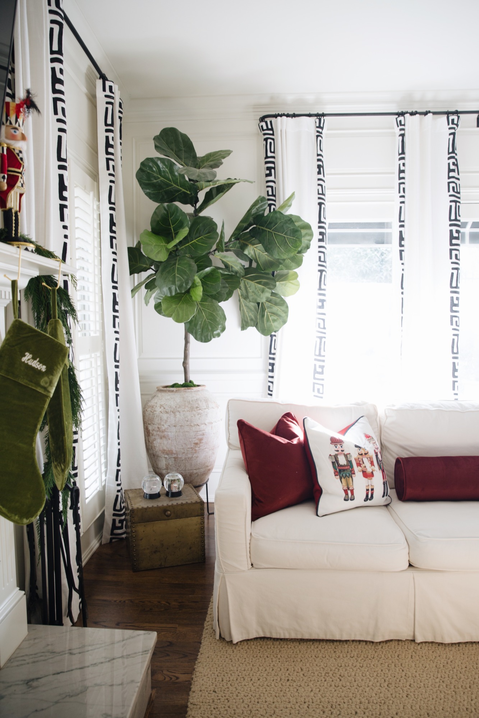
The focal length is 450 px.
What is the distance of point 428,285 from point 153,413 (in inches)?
79.0

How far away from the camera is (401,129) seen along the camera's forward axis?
3029 mm

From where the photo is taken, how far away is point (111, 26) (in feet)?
7.64

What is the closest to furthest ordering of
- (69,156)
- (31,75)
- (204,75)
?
(31,75)
(69,156)
(204,75)

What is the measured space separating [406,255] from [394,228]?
21 cm

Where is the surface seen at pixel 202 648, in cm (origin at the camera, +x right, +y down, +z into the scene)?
(-14, 110, 171)

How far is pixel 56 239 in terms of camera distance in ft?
6.08

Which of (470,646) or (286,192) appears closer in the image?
(470,646)

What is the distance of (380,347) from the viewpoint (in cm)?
325

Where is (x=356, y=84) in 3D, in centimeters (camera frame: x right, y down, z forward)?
(76, -178, 293)

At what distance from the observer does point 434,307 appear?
307 cm

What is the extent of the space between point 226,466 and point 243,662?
0.75m

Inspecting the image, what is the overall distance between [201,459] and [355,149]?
2.34 m

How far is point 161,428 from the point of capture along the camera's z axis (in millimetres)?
2646

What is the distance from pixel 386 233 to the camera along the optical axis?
3.22 m

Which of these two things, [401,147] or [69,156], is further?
[401,147]

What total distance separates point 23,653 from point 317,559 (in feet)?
3.39

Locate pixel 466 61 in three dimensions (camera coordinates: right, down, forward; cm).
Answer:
(135, -177, 268)

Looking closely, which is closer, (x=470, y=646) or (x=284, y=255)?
(x=470, y=646)

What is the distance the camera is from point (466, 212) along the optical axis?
10.3 feet

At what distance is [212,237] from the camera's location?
248 cm

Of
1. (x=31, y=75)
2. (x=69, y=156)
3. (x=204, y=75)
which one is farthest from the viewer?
(x=204, y=75)

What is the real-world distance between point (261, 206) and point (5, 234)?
171cm
